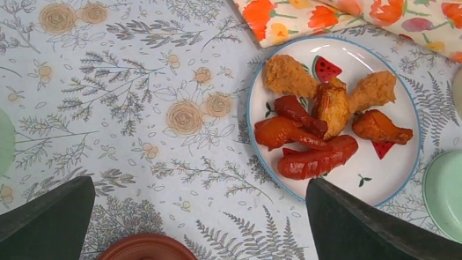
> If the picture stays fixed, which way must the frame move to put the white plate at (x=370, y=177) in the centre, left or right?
right
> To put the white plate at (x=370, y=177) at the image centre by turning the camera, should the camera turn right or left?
right
